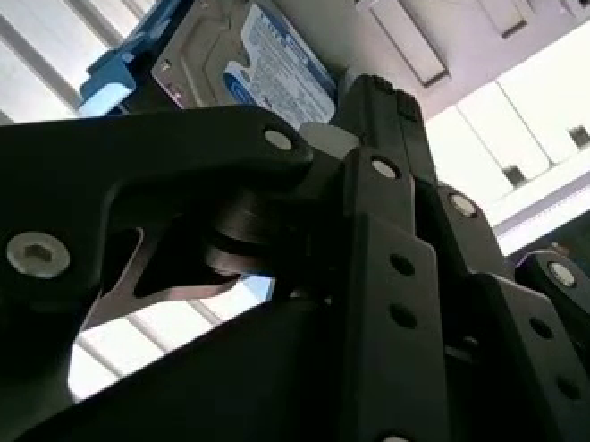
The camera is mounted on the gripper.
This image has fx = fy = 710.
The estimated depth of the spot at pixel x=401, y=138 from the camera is 0.143 m.
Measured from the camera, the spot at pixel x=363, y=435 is 0.067 m away.
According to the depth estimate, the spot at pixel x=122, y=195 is 0.092 m from the camera.
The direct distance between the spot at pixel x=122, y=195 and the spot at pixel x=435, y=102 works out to 0.277 m.
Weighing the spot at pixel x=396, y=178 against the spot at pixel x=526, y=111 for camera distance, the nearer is the spot at pixel x=396, y=178.
